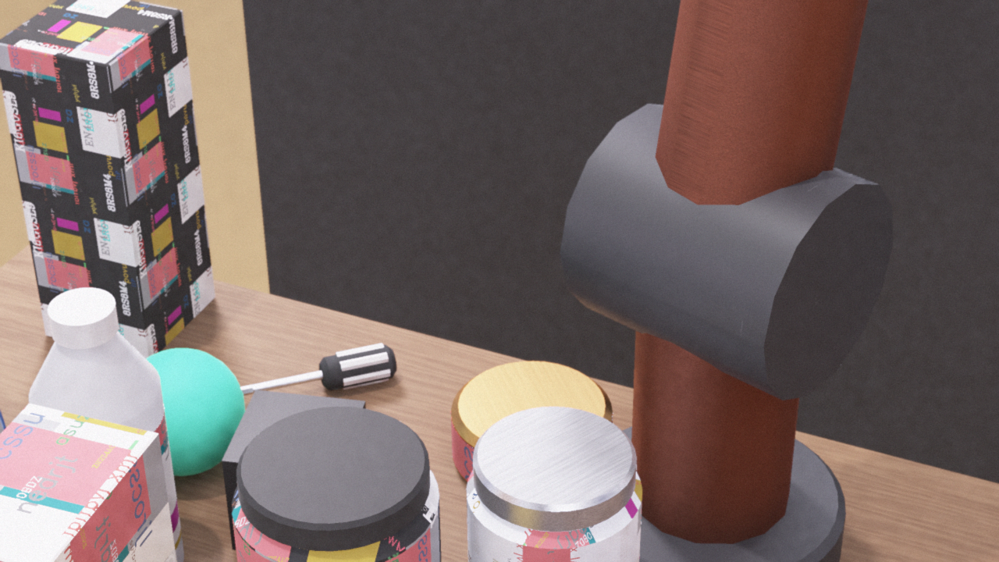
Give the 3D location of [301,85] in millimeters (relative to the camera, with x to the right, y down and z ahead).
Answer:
(-148, -146, 1383)

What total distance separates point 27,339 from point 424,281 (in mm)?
415

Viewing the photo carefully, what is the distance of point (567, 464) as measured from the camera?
790 mm

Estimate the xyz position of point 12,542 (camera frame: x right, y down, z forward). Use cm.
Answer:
(-18.3, 9.8, 69.4)

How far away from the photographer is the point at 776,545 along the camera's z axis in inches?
34.48

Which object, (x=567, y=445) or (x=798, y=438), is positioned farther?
(x=798, y=438)

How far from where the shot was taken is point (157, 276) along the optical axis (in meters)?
1.05

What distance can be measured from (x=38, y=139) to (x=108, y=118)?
0.175 feet

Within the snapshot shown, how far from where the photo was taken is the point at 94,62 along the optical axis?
3.143 feet

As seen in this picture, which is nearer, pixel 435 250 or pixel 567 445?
pixel 567 445

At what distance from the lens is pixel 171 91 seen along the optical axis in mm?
1017

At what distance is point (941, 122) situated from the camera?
1.18 metres

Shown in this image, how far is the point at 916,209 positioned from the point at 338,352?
0.42 metres

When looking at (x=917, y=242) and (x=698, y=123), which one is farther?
(x=917, y=242)

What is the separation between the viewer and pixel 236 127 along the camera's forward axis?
3.15m

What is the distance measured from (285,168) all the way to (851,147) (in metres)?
0.45

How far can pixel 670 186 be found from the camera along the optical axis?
794mm
